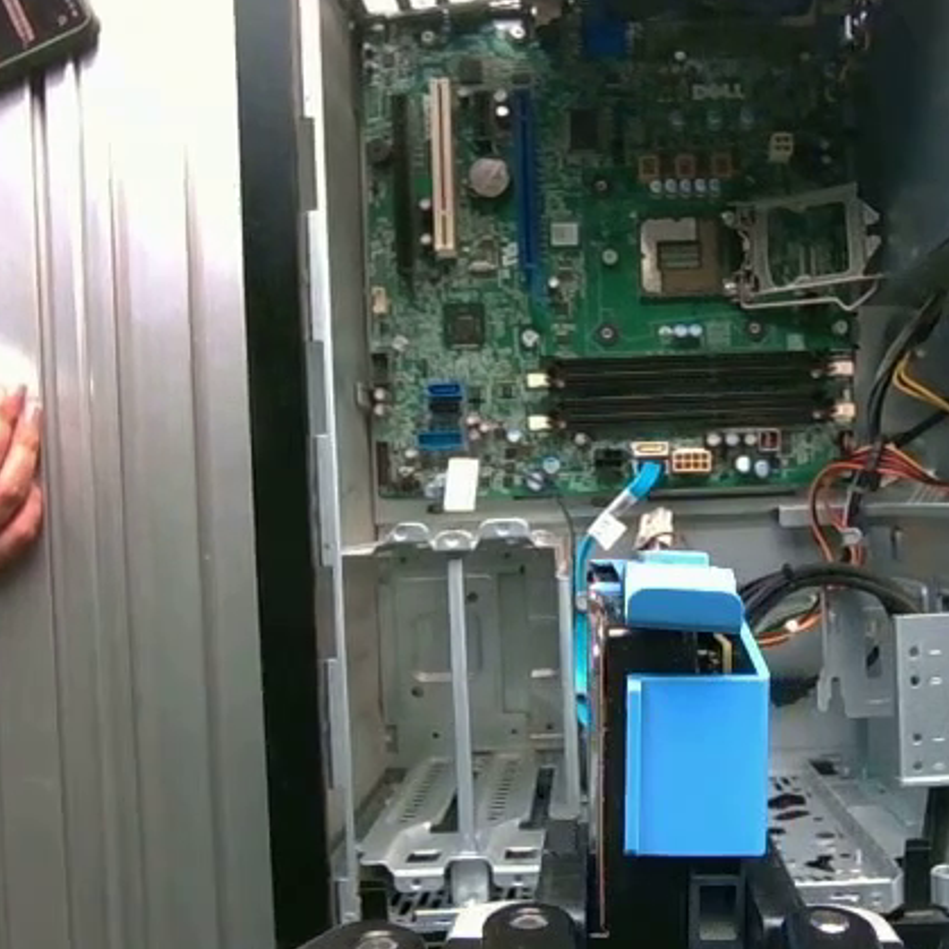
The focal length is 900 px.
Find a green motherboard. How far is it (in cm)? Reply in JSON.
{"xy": [619, 216], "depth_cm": 45.1}
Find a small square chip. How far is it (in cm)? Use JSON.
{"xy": [463, 313], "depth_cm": 44.9}
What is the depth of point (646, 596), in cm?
12.8
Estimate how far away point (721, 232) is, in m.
0.450
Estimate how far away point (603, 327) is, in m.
0.451
